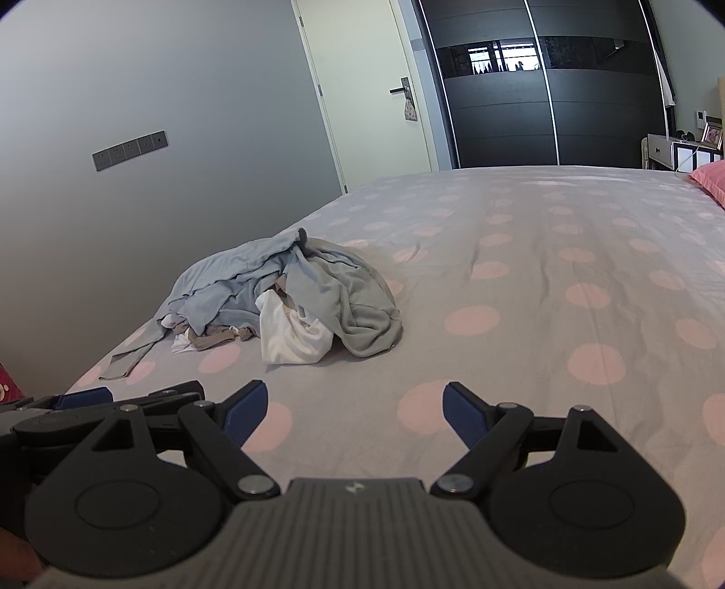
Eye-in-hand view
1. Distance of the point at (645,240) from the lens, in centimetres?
The point at (645,240) sits about 51.5 cm away.
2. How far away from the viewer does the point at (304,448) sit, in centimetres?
32.0 cm.
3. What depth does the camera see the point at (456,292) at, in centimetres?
That's 51.2 cm.
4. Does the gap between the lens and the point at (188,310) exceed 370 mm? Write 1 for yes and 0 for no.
1
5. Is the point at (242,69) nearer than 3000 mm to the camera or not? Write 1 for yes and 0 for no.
1
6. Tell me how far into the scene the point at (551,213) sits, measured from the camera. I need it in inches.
That's 29.0 in.
